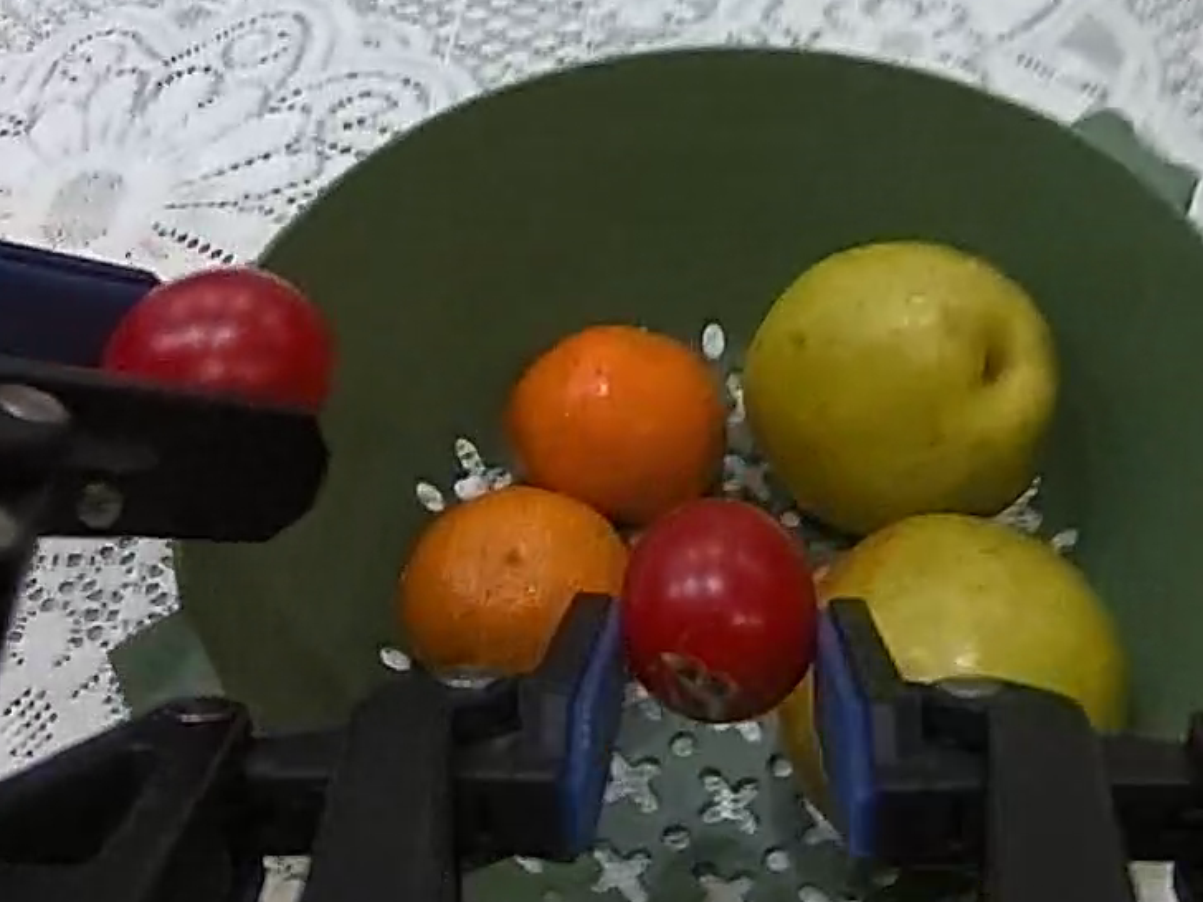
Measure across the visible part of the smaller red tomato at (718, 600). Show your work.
True span ≈ 2.8 cm
Opposite edges: (718, 498), (718, 722)
Span in the image = 722 − 498 = 224 px
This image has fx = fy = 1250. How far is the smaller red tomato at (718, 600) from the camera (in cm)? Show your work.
Distance = focal length × true span ÷ span in the image = 1250 × 2.8 ÷ 224 = 15.6 cm
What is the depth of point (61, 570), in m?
0.273
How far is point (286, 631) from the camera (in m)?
0.209
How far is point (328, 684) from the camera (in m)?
0.214
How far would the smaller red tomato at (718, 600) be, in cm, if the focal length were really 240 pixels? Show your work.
Distance = focal length × true span ÷ span in the image = 240 × 2.8 ÷ 224 = 3.0 cm
